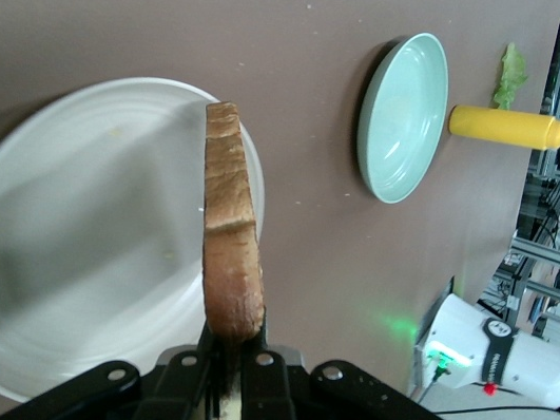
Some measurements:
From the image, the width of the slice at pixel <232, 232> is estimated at 1.8 cm.
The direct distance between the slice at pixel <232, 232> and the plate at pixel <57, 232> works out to 14.3 cm.
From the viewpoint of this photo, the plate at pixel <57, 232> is 23.2 cm away.
